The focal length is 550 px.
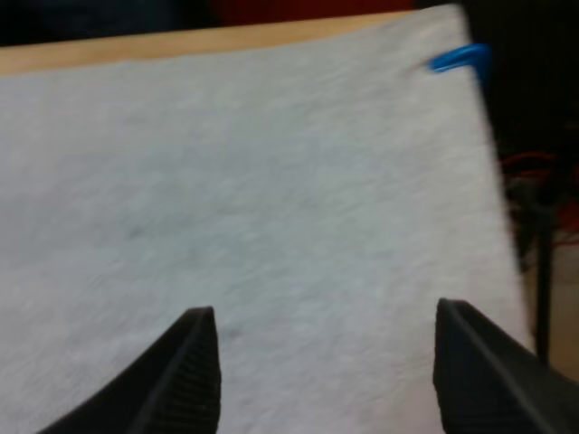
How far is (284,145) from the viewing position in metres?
0.484

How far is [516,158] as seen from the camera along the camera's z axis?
1.185m

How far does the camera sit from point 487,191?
0.444 m

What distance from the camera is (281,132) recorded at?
0.491 metres

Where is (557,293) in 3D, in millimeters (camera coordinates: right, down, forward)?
(495, 129, 1050)

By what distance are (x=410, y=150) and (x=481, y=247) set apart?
0.104 meters

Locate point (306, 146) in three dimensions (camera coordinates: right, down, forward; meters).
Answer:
(0.009, -0.069, 0.481)

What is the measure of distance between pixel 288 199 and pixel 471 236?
0.148 meters

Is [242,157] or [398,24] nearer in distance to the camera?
[242,157]

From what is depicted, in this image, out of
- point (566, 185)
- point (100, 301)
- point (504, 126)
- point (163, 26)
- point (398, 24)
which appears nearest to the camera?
point (100, 301)

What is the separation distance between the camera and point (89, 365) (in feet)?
1.319

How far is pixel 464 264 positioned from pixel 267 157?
0.612 feet

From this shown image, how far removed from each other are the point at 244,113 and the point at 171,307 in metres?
0.193

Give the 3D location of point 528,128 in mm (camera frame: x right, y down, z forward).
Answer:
(474, -197, 1131)

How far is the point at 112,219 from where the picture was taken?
46.1 centimetres

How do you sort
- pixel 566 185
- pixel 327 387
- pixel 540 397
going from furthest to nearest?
pixel 566 185 > pixel 327 387 > pixel 540 397

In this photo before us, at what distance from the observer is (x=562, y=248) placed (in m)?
1.082

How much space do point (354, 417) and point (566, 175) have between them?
58.0cm

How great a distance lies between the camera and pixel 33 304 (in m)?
0.430

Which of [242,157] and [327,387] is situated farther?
[242,157]

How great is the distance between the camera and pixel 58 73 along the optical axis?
1.804ft

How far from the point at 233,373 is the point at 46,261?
0.600 ft

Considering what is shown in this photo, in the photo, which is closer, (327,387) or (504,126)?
(327,387)
